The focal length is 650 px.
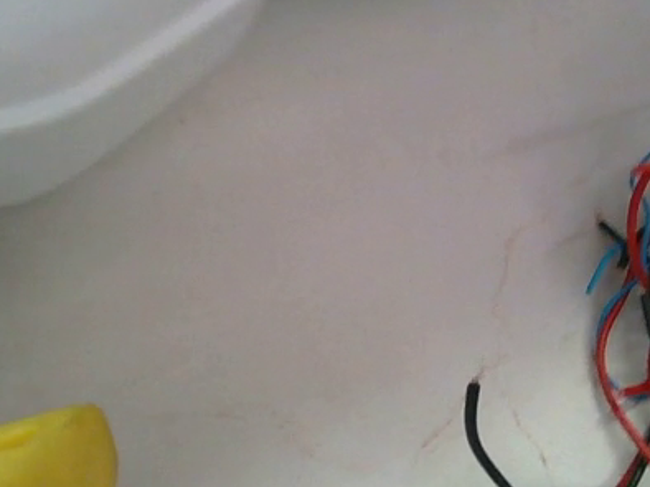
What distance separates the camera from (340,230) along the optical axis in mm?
222

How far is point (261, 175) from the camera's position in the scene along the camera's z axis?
0.22 metres

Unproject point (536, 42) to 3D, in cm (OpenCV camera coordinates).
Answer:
(9.8, -9.3, 28.6)

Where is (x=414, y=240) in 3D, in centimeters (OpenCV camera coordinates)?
(3.2, -0.1, 22.9)

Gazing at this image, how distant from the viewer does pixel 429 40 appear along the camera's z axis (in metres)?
0.27

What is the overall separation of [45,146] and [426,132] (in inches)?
5.59

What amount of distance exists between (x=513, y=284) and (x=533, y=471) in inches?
2.51

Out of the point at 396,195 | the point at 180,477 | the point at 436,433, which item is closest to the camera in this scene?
the point at 180,477

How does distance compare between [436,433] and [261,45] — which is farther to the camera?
[261,45]

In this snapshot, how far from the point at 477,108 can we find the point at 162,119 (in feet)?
0.41

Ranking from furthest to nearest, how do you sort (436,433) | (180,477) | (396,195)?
(396,195)
(436,433)
(180,477)

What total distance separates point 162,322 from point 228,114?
75 mm

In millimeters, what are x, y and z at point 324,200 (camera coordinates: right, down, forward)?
(0, -15, 224)

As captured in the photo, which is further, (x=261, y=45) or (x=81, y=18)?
(x=261, y=45)

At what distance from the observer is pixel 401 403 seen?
207mm

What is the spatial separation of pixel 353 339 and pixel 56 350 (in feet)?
0.28

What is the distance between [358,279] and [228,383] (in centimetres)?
5.4

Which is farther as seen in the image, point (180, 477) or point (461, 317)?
point (461, 317)

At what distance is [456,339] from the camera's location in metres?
0.22

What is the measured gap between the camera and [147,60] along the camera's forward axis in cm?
14.6

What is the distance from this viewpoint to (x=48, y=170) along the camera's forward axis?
17.1cm

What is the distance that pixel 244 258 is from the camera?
20.8 cm

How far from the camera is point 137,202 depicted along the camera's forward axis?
20.4 cm
